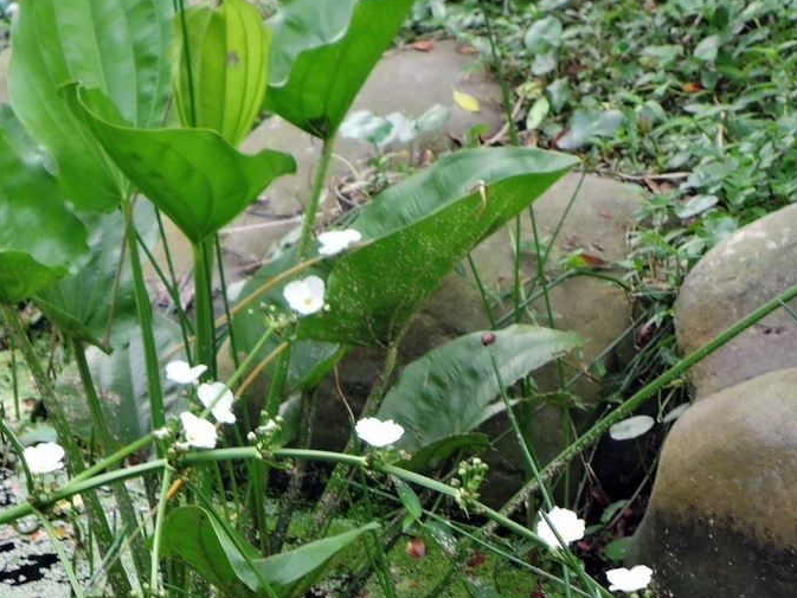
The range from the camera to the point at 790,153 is 1.84m.
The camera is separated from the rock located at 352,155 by 2.13m.
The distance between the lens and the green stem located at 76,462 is 1.55m.
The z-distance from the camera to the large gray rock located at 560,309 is 1.79m.
